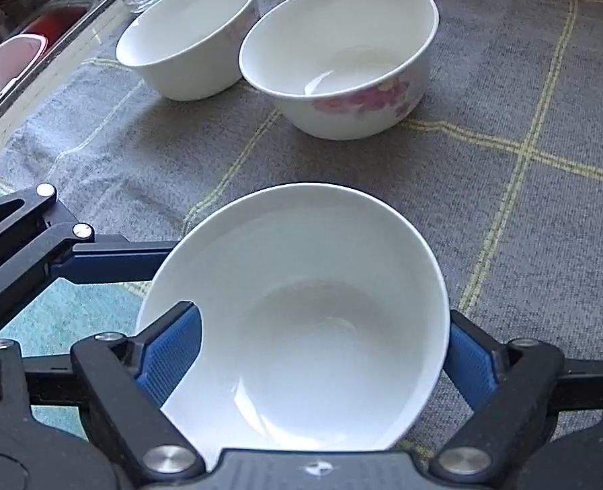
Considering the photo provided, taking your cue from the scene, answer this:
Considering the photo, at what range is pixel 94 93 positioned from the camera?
392mm

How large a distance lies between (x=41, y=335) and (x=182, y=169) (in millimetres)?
134

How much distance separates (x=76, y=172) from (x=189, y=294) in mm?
221

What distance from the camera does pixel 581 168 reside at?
0.699ft

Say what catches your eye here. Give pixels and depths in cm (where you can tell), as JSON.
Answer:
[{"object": "flowered bowl", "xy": [343, 68], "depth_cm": 29.3}, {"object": "plain bowl", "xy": [188, 34]}]

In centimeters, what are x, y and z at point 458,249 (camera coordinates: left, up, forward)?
(-7.0, -0.3, 21.3)

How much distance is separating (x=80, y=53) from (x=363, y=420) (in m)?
0.48

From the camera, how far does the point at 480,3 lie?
11.80 inches

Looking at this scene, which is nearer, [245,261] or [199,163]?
[245,261]

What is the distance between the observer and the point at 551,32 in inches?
10.54

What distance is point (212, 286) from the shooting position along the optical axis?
6.34 inches

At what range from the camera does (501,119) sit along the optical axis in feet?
0.80

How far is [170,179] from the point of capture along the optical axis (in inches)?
11.56

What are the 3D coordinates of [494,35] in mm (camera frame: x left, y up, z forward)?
(-122, 131, 277)

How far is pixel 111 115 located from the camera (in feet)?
1.19

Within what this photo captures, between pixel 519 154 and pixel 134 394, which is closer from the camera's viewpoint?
pixel 134 394

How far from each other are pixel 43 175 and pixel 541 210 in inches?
13.37

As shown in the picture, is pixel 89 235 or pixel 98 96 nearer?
pixel 89 235
